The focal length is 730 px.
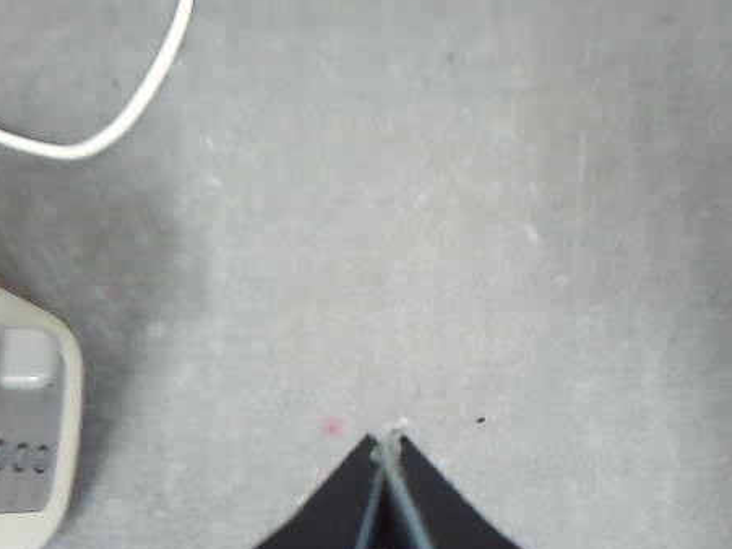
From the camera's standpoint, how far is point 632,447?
431mm

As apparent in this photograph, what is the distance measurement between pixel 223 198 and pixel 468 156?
0.537 ft

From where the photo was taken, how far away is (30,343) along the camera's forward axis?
321 millimetres

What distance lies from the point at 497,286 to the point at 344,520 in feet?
1.241

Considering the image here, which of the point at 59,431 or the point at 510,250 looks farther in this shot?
the point at 510,250

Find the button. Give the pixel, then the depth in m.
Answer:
[20,356], 0.320 m

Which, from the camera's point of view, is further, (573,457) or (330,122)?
(330,122)

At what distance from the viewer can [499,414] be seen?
43.9 centimetres

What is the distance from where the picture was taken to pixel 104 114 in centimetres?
50.4

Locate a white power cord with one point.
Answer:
(60,150)

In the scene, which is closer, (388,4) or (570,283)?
(570,283)

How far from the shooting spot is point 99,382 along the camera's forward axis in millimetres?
453

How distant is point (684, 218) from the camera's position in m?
0.469

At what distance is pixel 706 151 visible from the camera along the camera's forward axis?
18.93 inches

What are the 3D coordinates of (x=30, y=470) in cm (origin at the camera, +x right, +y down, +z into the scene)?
(-16.6, 9.7, 36.6)

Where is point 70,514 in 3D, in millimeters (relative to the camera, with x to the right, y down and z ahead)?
(-173, 141, 431)

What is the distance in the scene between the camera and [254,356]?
0.455 meters

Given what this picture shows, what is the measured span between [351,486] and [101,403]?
38.2cm

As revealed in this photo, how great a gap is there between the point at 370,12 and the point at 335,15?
0.025 m
